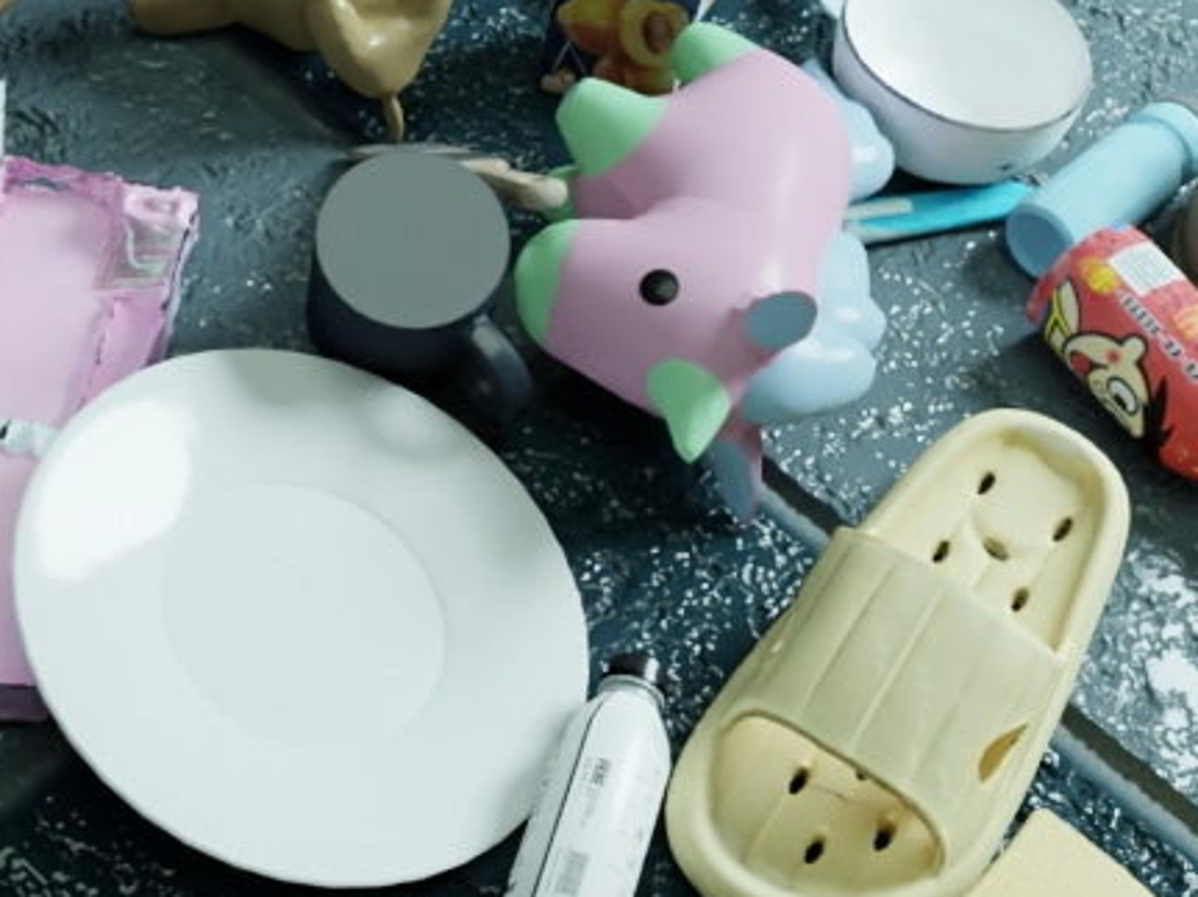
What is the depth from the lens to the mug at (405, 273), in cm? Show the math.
Edge pixels: (365, 157), (502, 436)
Physical size across the line of sight ≈ 11.7 cm
Apparent size = √((502 - 365)² + (436 - 157)²) = 311 px
Focal length ≈ 2550 px
Distance from the camera = focal length × physical size / apparent size = 2550 × 11.7 / 311 = 95.9 cm
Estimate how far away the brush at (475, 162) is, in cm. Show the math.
Edge pixels: (355, 147), (565, 206)
Physical size across the line of sight ≈ 8.6 cm
Apparent size = √((565 - 355)² + (206 - 147)²) = 218 px
Distance from the camera = focal length × physical size / apparent size = 2550 × 8.6 / 218 = 100.6 cm
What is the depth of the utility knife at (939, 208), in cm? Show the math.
Edge pixels: (845, 215), (1033, 192)
Physical size across the line of sight ≈ 8.3 cm
Apparent size = √((1033 - 845)² + (215 - 192)²) = 189 px
Distance from the camera = focal length × physical size / apparent size = 2550 × 8.3 / 189 = 112.0 cm
